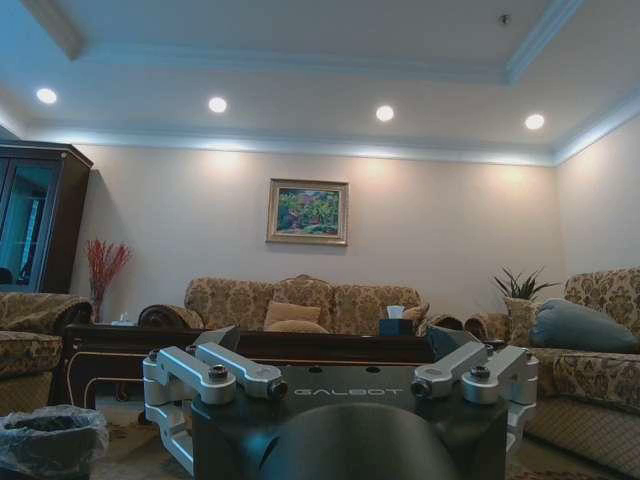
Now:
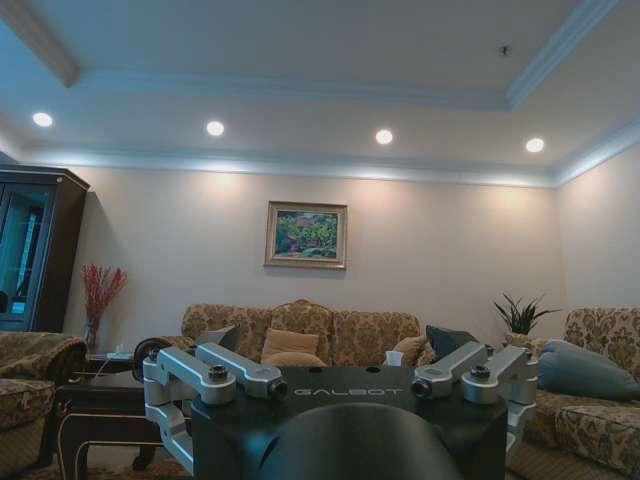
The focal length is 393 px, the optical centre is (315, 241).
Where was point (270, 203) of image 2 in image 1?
[272, 180]
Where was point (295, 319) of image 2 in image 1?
[297, 292]
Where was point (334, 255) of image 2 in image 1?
[335, 232]
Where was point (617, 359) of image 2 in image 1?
[615, 317]
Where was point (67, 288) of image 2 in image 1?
[71, 263]
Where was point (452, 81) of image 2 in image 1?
[452, 53]
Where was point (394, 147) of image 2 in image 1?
[395, 124]
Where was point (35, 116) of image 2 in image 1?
[39, 92]
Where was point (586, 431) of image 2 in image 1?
[583, 371]
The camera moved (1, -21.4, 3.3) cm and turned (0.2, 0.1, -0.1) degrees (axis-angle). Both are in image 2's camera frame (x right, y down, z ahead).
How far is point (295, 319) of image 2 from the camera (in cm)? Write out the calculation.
Match in image 1: (297, 292)
Lens distortion: small
Corrected for the turn = (297, 292) rotated by (-0.2, -0.1, 0.1) degrees = (296, 293)
Shift in y = 293 − 319 = -26 px
Pixels from centre = 293 − 241 = 52 px
Depth = (focal length × move down − pixels from centre × move ahead) / shift = (393 × (-21.4) − 52 × 3.3) / (-26) = (-8410.2 − 171.6) / (-26) = -8581.8 / (-26) = 330.1 cm
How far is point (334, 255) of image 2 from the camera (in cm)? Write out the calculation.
Match in image 1: (335, 232)
Lens distortion: small
Corrected for the turn = (335, 232) rotated by (-0.2, -0.1, 0.1) degrees = (334, 233)
Shift in y = 233 − 255 = -22 px
Pixels from centre = 233 − 241 = -8 px
Depth = (focal length × move down − pixels from centre × move ahead) / shift = (393 × (-21.4) − (-8) × 3.3) / (-22) = (-8410.2 − (-26.4)) / (-22) = -8383.8 / (-22) = 381.1 cm
